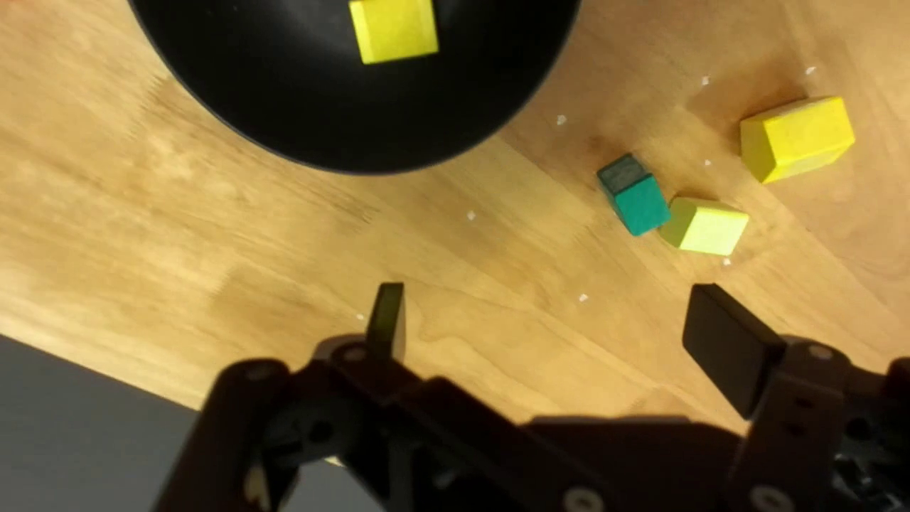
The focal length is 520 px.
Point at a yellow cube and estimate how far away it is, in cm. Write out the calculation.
Location: (394, 28)
Edges: (355, 33), (434, 21)
Size in pixels = √((434 − 355)² + (33 − 21)²) = 80 px
Real size ≈ 3.6 cm
Depth = focal length × real size ÷ size in pixels = 520 × 3.6 ÷ 80 = 23.4 cm
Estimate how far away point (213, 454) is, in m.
0.084
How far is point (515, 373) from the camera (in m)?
0.402
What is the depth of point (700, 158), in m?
0.314
